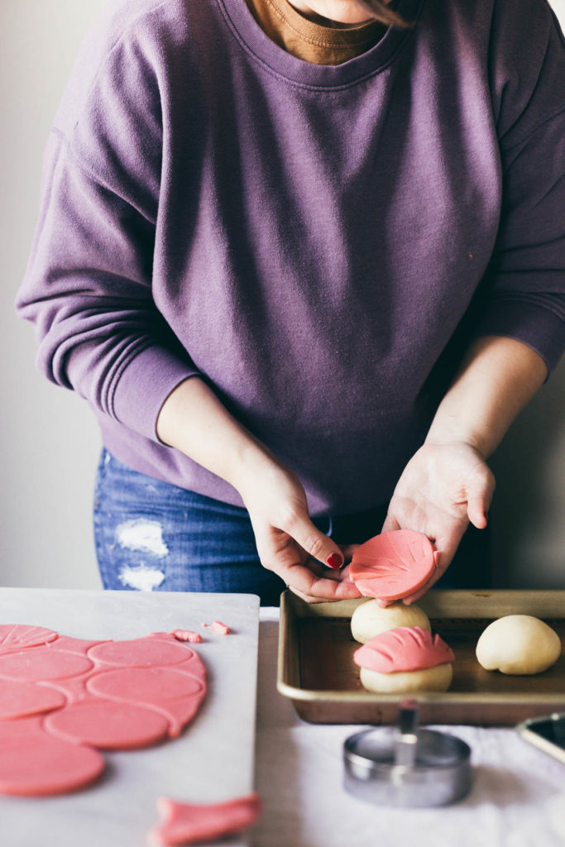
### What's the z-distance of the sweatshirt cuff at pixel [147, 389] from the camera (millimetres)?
1163 millimetres

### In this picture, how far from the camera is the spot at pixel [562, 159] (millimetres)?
1226 millimetres

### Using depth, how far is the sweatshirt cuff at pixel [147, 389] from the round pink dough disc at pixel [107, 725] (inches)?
14.6 inches

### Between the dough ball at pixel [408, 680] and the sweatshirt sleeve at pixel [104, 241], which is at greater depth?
the sweatshirt sleeve

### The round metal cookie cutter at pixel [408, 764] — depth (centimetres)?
84.0 centimetres

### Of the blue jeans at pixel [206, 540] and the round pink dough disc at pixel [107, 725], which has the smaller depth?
the round pink dough disc

